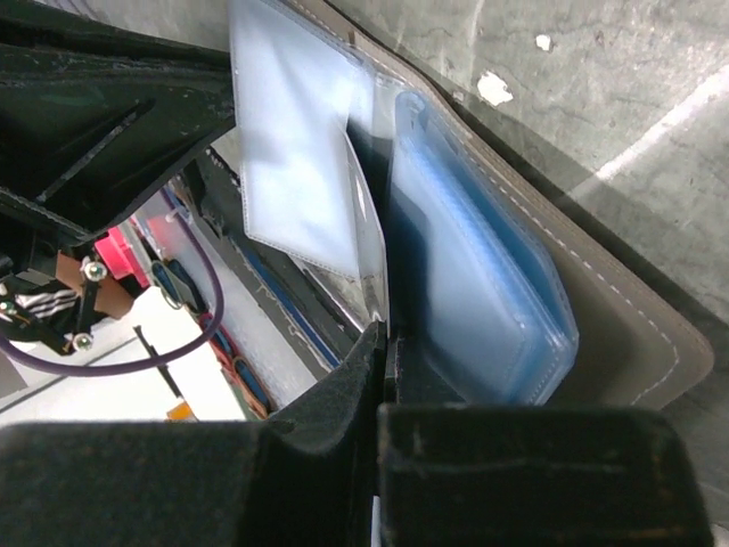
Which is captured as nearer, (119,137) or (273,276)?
(119,137)

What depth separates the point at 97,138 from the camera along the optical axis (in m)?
0.169

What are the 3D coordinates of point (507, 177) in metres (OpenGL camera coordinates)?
(0.030, 0.020, -0.100)

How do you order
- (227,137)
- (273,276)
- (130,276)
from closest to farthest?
(227,137) → (273,276) → (130,276)

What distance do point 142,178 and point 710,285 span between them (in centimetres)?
17.9

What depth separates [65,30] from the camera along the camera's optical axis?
6.13 inches

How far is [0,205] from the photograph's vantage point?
16.9cm

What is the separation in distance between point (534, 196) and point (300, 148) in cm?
9.0

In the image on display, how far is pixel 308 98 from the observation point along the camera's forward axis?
14.9 cm

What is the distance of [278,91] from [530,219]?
0.310 ft

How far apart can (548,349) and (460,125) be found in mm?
51

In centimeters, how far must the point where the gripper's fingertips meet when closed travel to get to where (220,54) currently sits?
11.0

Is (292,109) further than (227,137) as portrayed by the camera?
No

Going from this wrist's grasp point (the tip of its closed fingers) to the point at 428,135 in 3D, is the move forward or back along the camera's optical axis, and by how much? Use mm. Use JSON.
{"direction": "back", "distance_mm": 38}

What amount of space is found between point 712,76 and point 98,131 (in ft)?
0.558

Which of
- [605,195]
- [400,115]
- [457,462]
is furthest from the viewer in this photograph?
[400,115]

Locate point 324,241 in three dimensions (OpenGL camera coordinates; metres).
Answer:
(-0.014, 0.012, -0.185)

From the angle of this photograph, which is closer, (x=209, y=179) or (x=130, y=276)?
(x=209, y=179)

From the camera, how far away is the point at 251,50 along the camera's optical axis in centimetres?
15.0

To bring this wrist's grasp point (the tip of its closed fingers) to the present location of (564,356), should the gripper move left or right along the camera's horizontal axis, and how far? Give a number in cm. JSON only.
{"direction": "right", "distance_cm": 2.7}

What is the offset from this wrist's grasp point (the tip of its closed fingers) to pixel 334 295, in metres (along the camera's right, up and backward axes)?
(-0.023, 0.008, -0.085)

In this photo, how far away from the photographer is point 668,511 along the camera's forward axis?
0.028 m

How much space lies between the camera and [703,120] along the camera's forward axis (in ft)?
0.211

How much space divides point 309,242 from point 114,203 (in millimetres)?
71

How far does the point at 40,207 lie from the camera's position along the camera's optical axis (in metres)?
0.172

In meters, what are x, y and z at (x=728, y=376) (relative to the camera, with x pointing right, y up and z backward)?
(0.063, -0.018, -0.079)

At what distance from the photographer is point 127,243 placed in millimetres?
1343
